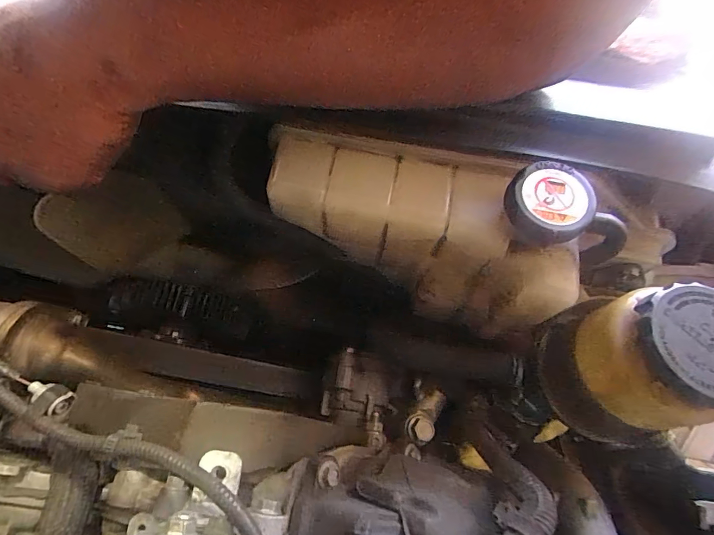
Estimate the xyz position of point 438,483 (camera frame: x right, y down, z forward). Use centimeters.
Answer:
(5.2, 13.7, 26.6)

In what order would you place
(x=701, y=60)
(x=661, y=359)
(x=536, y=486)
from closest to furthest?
(x=661, y=359) < (x=536, y=486) < (x=701, y=60)

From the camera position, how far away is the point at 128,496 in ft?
0.89

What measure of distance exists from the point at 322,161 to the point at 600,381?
0.22 metres

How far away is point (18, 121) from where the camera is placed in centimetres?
20.9

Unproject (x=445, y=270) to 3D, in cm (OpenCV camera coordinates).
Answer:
(6.6, 0.2, 31.2)

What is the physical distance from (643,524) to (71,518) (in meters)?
0.50

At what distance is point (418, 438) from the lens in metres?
0.34

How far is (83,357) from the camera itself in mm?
341

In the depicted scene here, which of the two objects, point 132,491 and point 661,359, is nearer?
point 661,359

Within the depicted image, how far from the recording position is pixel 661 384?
0.23 m

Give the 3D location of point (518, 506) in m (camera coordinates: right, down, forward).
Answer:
(0.095, 0.142, 0.249)

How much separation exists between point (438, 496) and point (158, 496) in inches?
6.98

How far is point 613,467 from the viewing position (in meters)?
0.47

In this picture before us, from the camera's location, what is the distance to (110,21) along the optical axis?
0.20 meters

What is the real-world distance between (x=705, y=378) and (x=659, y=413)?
3.4 cm

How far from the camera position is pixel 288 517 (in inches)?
9.57

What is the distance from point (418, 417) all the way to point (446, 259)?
13.9 cm

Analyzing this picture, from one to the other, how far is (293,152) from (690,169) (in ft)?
0.86

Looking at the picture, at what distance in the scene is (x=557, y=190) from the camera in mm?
242

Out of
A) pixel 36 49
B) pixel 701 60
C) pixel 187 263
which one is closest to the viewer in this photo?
pixel 36 49

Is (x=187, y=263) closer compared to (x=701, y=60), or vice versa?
(x=701, y=60)

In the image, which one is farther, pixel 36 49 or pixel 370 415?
pixel 370 415
